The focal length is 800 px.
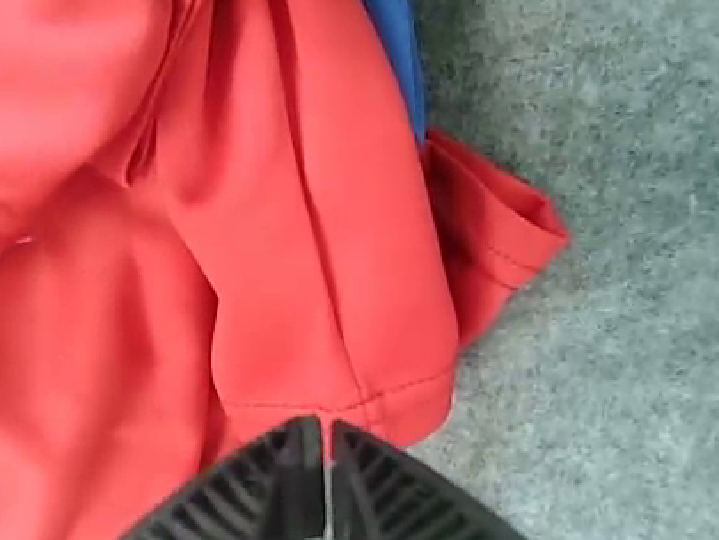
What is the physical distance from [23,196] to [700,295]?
16.7 centimetres

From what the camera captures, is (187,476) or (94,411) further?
(187,476)

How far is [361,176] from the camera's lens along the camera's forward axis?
0.171 m

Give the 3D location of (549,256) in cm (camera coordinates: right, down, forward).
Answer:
(4.8, -0.3, 20.3)

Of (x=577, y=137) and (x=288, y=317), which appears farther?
(x=577, y=137)

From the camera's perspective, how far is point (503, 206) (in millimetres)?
200

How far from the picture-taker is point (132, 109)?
0.150m

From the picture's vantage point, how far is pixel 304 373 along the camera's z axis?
0.596 feet

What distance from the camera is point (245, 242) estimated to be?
0.169 meters

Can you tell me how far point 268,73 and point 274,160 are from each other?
1.8 centimetres

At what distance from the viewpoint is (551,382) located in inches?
8.75

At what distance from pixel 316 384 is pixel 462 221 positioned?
2.29 inches

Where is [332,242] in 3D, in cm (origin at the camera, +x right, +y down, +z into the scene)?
(-0.6, -0.6, 17.3)

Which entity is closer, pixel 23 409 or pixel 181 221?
pixel 181 221

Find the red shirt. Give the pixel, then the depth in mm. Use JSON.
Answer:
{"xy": [68, 235], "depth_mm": 179}

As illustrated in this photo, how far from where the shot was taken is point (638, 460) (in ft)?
0.717

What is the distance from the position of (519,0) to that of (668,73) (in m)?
0.044

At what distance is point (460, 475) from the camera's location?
22.9cm
